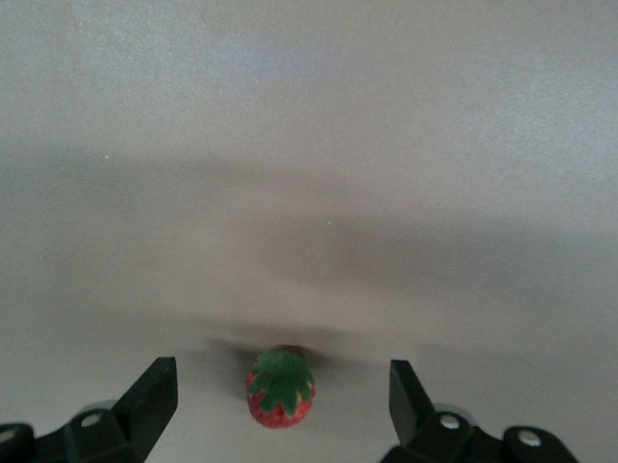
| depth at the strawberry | 6.0 inches |
